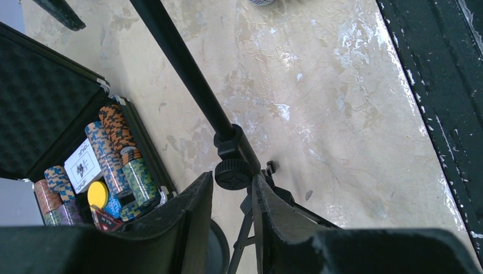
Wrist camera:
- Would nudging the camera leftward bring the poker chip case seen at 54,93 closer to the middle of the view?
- yes
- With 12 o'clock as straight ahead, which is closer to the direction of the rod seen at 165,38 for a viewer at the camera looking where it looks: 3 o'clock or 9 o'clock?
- 9 o'clock
